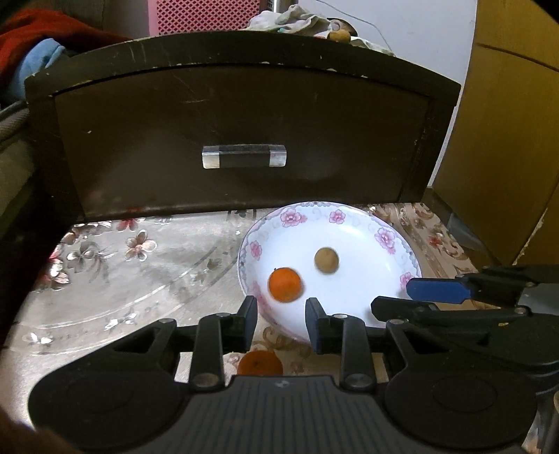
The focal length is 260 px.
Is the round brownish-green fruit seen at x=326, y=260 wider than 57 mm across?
no
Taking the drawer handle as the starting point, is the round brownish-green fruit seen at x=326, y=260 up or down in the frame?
down
